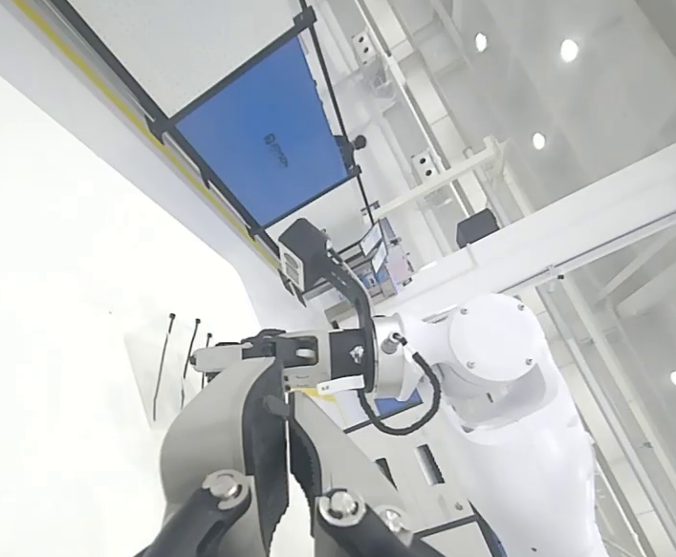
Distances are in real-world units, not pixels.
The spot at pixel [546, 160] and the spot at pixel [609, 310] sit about 1.4 m from each other.
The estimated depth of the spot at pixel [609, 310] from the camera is 4.2 m.
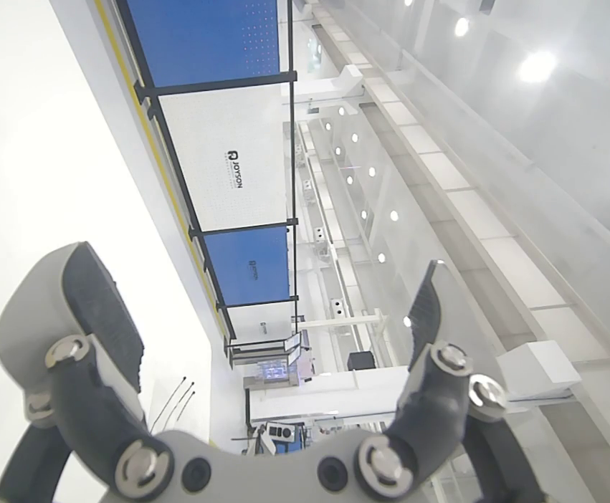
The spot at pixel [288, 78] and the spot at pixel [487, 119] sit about 2.8 m from each other.
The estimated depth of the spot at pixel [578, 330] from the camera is 3.1 m.
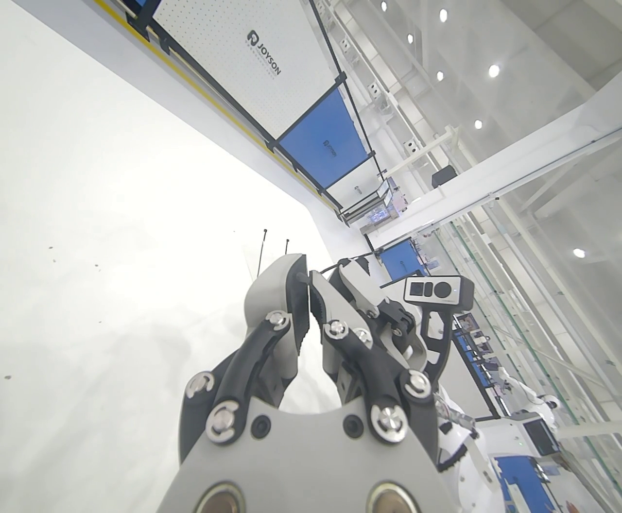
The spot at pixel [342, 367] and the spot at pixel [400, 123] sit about 4.8 m from each other.
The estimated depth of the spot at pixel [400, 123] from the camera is 3.8 m.
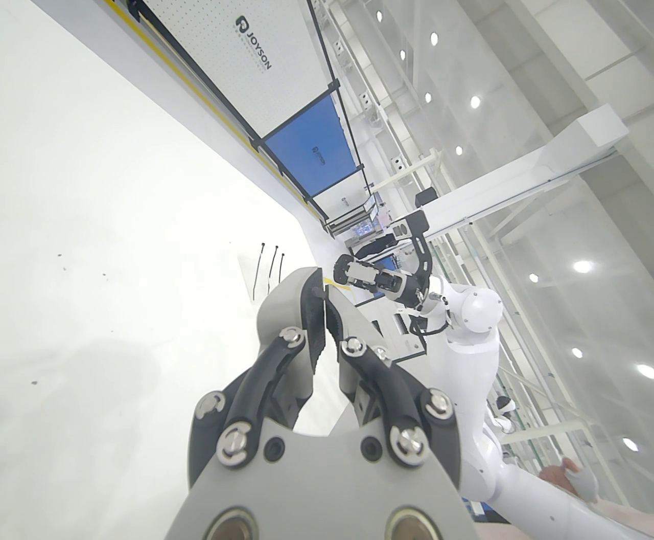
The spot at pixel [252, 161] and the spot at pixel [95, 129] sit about 2.2 m from each other.
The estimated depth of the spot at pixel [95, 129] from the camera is 0.2 m.
